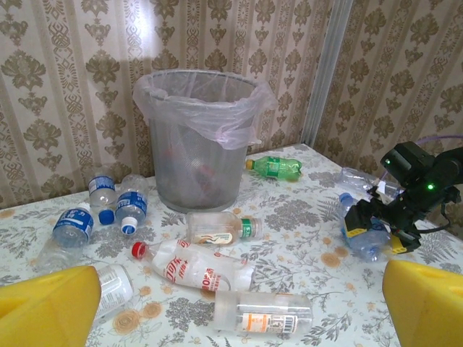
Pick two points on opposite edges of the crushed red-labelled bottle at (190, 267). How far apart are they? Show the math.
Actual size ≈ 7.0 cm
Edge pixels: (185, 284), (197, 246)
Apparent size = sqrt((197 - 185)^2 + (284 - 246)^2) = 40 px
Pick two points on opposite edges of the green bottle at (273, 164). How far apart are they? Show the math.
Actual size ≈ 5.6 cm
Edge pixels: (272, 176), (275, 157)
Apparent size = sqrt((275 - 272)^2 + (176 - 157)^2) = 19 px
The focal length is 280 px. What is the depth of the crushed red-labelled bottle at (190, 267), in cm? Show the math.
Depth = focal length * actual size / apparent size = 280 * 7.0 / 40 = 49.0 cm
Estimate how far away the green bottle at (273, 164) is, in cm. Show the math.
Depth = focal length * actual size / apparent size = 280 * 5.6 / 19 = 82.5 cm
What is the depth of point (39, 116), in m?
0.580
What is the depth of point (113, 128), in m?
0.680
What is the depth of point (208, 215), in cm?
58.9
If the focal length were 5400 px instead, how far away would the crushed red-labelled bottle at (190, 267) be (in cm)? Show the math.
Depth = focal length * actual size / apparent size = 5400 * 7.0 / 40 = 945.0 cm
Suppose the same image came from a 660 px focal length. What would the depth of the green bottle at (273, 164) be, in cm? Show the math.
Depth = focal length * actual size / apparent size = 660 * 5.6 / 19 = 194.5 cm
